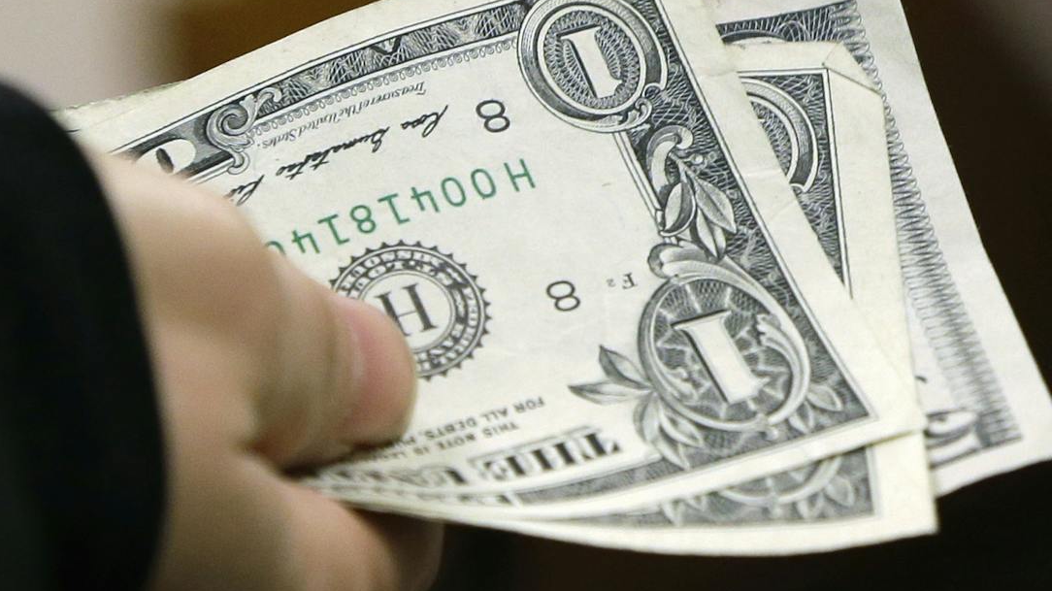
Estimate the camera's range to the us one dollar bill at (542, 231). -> 26.0cm
